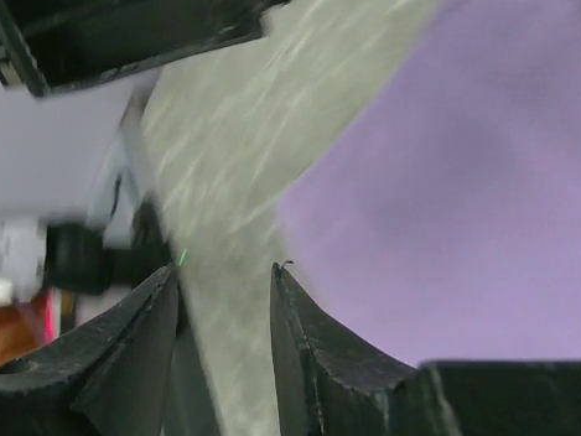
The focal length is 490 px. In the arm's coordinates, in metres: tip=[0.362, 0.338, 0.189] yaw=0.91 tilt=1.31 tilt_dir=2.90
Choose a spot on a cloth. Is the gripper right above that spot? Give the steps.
Cloth: at (457, 229)
Where the gripper would land: (524, 292)
Gap right in the picture ≈ -0.033 m
Gap up in the picture ≈ 0.038 m
Picture right, in the arm's axes = (cos(yaw), sin(yaw)) = (cos(0.91), sin(0.91)) = (0.614, 0.790)
Picture up, in the arm's axes = (-sin(yaw), cos(yaw)) = (-0.790, 0.614)
Move = gap right * picture right + gap up * picture up = -0.033 * (0.614, 0.790) + 0.038 * (-0.790, 0.614) = (-0.050, -0.003) m
New position = tip + move = (0.362, 0.338) + (-0.050, -0.003) = (0.312, 0.335) m
Distance to move = sqrt((-0.050)^2 + (-0.003)^2) = 0.050 m
Lined up (within 0.02 m)? 0.050 >= 0.02, so no
